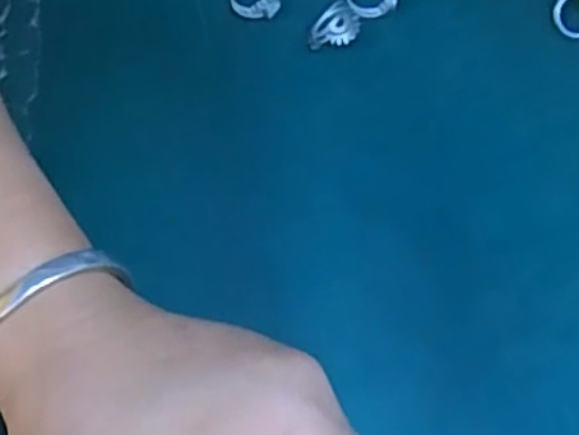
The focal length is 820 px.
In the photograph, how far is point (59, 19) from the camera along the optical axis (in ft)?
1.14

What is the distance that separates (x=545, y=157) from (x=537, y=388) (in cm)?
9.0

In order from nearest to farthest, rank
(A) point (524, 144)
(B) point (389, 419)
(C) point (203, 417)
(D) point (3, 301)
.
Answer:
(C) point (203, 417)
(D) point (3, 301)
(B) point (389, 419)
(A) point (524, 144)

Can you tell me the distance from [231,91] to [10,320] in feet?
0.53

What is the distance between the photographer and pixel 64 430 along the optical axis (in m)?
0.18

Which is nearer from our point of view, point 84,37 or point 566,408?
point 566,408

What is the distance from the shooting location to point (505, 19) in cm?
34.8

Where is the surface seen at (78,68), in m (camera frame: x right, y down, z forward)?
(-0.090, -0.064, 0.341)

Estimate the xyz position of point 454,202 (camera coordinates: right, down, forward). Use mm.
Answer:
(64, -6, 324)

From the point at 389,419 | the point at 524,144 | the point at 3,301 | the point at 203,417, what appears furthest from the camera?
the point at 524,144

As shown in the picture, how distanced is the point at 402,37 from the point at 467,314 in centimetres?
11.9

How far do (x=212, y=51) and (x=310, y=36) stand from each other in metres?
0.04

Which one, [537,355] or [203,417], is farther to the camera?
[537,355]

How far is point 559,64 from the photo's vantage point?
34.2cm

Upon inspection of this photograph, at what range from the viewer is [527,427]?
0.30 m

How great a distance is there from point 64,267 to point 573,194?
0.20 metres

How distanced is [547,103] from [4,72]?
0.23 metres

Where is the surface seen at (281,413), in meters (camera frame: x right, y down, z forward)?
(-0.002, 0.044, 0.188)

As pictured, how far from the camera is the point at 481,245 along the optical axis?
1.047 feet

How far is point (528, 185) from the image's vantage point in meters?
0.33

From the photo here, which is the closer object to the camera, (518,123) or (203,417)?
(203,417)

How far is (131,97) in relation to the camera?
338mm

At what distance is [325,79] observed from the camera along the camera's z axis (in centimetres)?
34.0
